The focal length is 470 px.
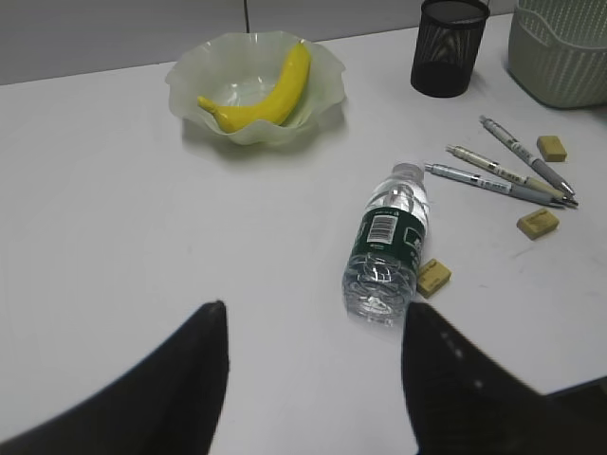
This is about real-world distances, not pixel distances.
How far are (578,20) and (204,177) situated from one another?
1.823 ft

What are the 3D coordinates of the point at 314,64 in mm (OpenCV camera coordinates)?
(13, -185, 596)

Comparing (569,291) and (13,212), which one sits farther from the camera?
(13,212)

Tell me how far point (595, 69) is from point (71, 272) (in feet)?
1.94

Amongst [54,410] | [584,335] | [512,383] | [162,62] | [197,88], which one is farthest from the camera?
[162,62]

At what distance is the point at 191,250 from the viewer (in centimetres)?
44.2

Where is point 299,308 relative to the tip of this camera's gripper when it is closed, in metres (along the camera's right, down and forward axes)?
(-0.006, 0.053, 0.279)

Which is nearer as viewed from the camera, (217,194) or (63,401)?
(63,401)

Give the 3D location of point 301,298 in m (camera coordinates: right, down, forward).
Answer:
(-0.002, 0.077, 0.407)

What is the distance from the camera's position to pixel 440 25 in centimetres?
54.9

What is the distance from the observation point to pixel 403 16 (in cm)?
72.8

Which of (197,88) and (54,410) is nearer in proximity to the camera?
(54,410)

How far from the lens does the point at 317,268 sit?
1.402 feet

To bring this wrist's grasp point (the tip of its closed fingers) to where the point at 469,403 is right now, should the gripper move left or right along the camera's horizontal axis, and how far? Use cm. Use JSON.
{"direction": "right", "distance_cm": 2.5}

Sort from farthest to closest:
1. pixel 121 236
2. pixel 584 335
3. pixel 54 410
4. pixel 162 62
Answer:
pixel 162 62 → pixel 121 236 → pixel 584 335 → pixel 54 410

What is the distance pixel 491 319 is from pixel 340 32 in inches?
19.67

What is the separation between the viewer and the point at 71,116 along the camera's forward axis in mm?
588

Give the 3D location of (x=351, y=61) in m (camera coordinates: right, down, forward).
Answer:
(0.069, -0.215, 0.677)

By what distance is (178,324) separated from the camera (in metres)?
0.39

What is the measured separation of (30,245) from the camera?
0.45m

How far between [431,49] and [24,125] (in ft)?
1.67

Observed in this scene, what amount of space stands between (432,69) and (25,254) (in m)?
0.50

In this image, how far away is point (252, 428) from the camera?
33.3 centimetres

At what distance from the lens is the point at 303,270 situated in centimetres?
42.6

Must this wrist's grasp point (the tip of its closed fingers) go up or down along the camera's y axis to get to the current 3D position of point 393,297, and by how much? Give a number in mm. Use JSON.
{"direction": "down", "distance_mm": 34}

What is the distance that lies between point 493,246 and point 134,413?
16.81 inches

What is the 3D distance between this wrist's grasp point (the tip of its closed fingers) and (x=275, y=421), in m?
0.25
